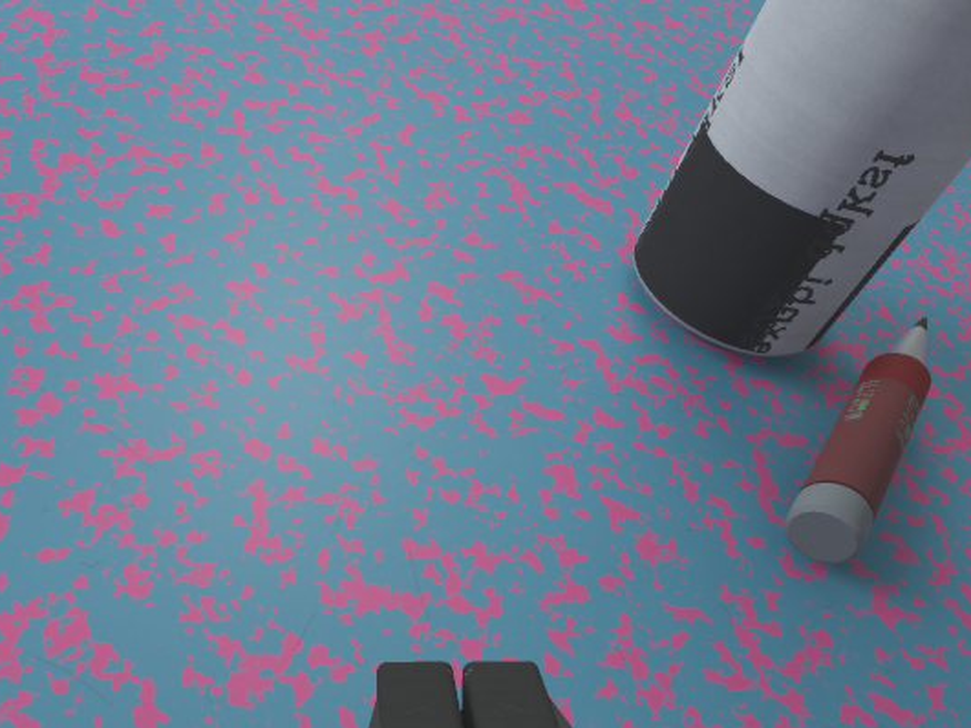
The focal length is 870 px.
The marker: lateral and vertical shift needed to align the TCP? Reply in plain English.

Translate 3.7in to the right and 0.0in up.

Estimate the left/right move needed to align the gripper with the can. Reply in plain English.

It comes to 3.3in to the right.

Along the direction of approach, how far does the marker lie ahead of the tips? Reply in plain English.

Approximately 3.5in.

